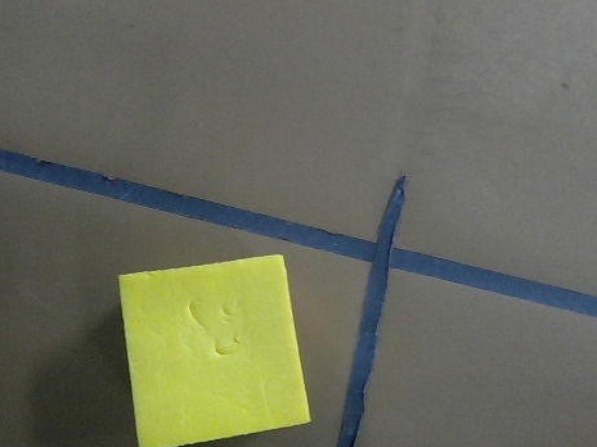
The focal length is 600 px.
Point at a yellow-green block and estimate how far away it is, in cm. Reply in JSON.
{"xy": [210, 326], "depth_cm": 21.1}
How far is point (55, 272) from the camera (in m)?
0.27
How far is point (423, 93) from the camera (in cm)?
29.9
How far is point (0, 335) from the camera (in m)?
0.26
